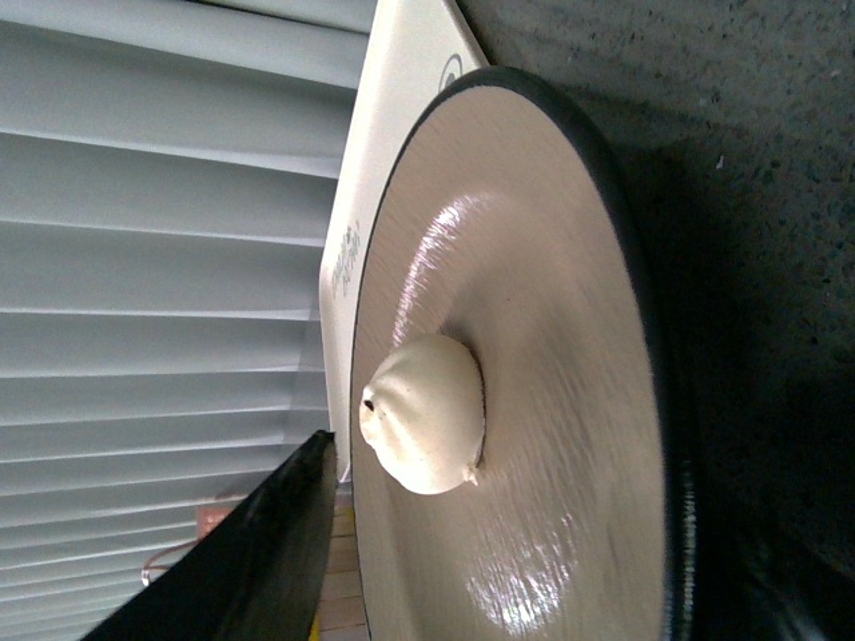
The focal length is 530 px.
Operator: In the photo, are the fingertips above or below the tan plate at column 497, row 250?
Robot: below
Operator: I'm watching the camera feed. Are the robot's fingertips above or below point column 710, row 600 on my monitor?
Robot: above
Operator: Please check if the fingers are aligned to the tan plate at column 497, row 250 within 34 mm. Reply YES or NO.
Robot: YES
